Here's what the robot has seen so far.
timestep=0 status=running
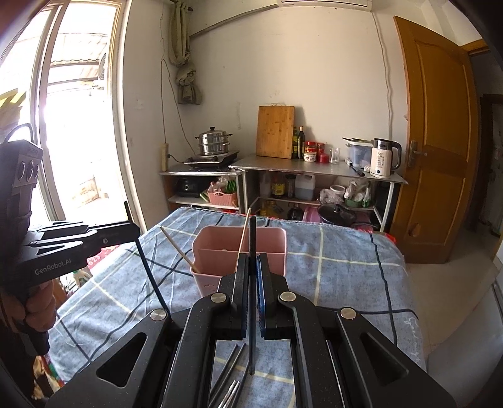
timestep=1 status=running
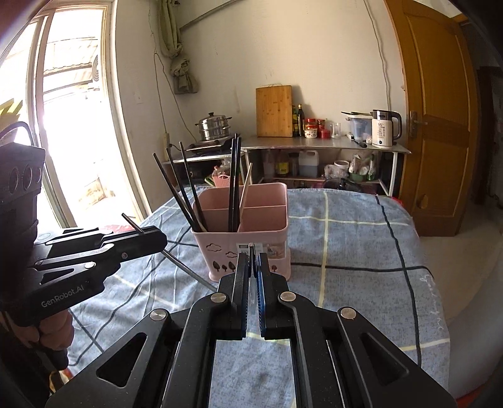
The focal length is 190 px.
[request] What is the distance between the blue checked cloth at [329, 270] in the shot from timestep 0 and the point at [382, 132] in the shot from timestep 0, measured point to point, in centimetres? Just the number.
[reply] 139
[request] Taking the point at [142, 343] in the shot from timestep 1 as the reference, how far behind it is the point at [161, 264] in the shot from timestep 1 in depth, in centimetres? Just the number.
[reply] 32
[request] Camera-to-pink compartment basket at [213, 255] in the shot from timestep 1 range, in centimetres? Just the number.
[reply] 30
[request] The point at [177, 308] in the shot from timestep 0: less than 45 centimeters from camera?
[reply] yes
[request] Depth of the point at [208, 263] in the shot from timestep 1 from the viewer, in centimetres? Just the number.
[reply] 31
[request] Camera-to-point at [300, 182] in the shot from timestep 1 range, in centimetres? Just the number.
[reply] 158
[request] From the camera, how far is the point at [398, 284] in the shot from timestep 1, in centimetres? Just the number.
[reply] 23
